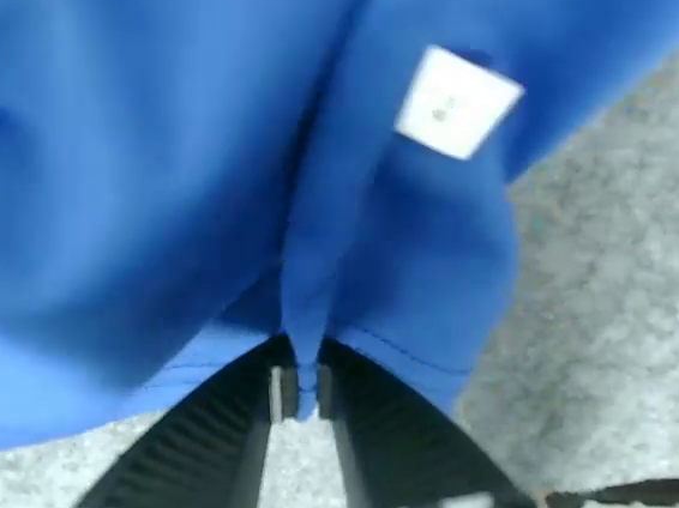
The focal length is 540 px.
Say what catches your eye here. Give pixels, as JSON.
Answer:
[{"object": "white label", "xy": [456, 103]}]

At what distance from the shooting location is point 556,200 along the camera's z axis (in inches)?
5.10

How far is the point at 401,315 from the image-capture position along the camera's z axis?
133mm

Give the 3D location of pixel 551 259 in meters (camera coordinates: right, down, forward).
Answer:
(0.053, 0.001, 0.136)

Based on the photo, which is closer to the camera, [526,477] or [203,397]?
[203,397]

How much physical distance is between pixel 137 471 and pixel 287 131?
0.069 m

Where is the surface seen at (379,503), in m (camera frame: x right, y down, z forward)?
(0.006, 0.038, 0.082)

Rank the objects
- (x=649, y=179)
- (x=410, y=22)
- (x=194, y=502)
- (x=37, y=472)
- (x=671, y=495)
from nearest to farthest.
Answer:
(x=194, y=502) → (x=410, y=22) → (x=649, y=179) → (x=37, y=472) → (x=671, y=495)

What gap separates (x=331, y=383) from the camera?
0.119m

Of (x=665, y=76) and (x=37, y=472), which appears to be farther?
(x=37, y=472)

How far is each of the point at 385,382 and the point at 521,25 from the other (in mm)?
74

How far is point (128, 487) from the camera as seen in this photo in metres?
0.083

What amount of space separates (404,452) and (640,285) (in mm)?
87

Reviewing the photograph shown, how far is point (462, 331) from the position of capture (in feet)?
0.440

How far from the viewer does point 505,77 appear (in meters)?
0.107

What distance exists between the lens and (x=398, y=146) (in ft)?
0.378

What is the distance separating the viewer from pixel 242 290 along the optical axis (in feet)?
0.431

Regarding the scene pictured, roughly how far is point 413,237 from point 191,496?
71 mm
